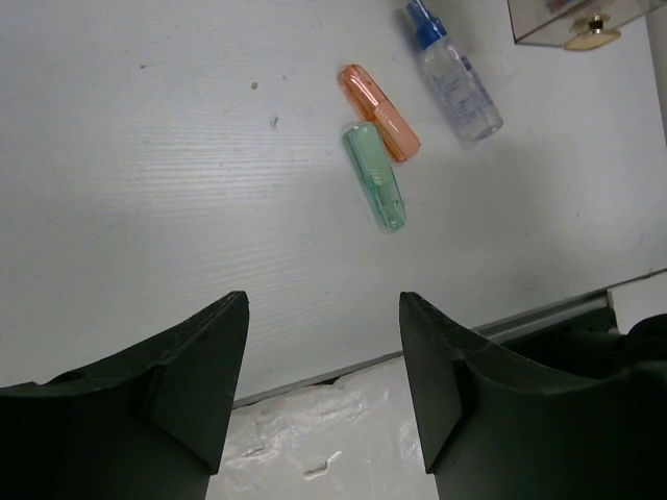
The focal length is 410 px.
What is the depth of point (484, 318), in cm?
36.5
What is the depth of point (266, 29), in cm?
28.8
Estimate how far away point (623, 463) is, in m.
0.04
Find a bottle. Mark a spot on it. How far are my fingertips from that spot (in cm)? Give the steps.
Where the fingertips would meet: at (320, 300), depth ≈ 14.9 cm
Bottle: at (453, 73), depth ≈ 33.8 cm
Forward = object depth - fingertip depth = 33.8 - 14.9 = 18.9 cm
Right of the fingertips ≈ 10.4 cm
Down from the fingertips ≈ -16.9 cm
Distance = sqrt(forward^2 + right^2 + down^2) = sqrt(18.9^2 + 10.4^2 + (-16.9)^2) = 27.4 cm
